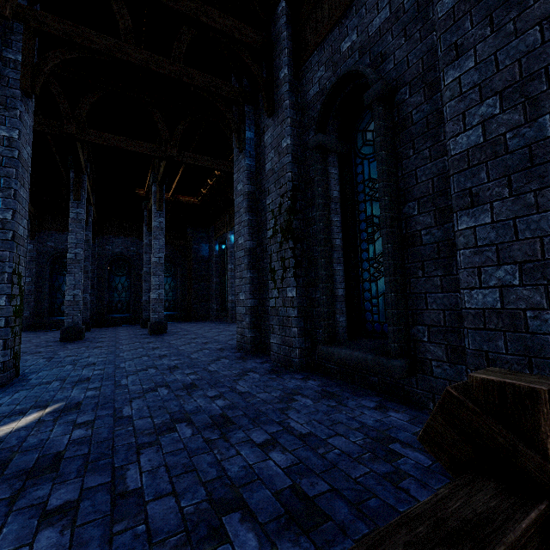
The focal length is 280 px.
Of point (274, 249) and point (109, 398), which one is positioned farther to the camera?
point (274, 249)

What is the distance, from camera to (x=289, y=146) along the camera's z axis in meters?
5.38

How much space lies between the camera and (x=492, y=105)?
2420mm

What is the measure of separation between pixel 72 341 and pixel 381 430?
1155 cm

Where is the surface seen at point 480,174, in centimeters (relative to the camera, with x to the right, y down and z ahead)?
(186, -91, 249)

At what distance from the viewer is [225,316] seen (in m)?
17.9

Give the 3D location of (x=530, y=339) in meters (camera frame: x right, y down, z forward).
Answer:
(2.02, 0.51, 2.17)

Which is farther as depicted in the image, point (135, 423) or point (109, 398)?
point (109, 398)

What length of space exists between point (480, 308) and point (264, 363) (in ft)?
13.5

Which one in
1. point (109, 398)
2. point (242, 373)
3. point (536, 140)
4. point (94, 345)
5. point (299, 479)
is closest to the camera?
point (299, 479)

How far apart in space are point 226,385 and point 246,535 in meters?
2.84

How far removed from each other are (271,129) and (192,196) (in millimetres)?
15058

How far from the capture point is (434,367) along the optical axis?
10.2 feet

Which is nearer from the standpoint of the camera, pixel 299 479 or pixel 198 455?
pixel 299 479

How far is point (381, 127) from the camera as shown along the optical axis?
138 inches

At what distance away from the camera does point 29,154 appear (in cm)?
554

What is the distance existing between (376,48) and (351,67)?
0.42 meters

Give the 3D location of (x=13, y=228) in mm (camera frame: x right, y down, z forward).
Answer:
(-4591, -822, 4824)

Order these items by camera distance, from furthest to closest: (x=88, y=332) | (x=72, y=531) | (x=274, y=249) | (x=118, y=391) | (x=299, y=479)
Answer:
(x=88, y=332), (x=274, y=249), (x=118, y=391), (x=299, y=479), (x=72, y=531)

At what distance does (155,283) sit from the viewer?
1216cm

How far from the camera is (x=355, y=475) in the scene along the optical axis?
6.59 feet

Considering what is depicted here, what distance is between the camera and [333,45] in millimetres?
4711

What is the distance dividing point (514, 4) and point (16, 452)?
19.0 feet
